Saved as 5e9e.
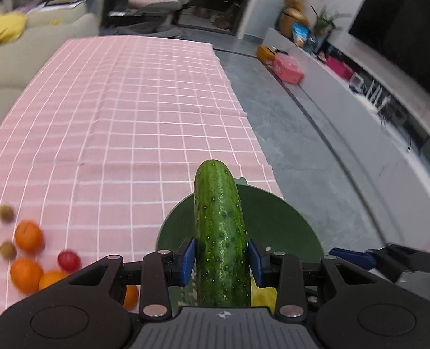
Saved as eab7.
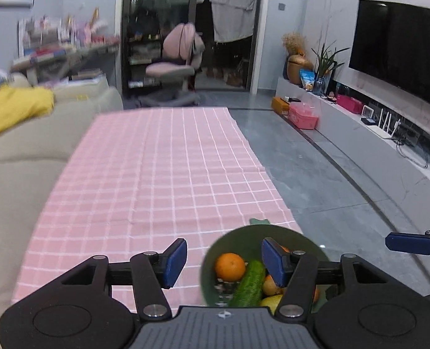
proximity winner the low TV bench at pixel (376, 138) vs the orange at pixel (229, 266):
The orange
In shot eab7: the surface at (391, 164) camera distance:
118.7cm
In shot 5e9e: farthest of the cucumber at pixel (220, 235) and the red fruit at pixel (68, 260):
The red fruit
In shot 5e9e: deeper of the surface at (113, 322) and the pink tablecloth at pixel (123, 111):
The pink tablecloth at pixel (123, 111)
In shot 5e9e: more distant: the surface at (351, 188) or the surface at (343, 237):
The surface at (351, 188)
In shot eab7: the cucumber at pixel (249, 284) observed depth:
28.8cm
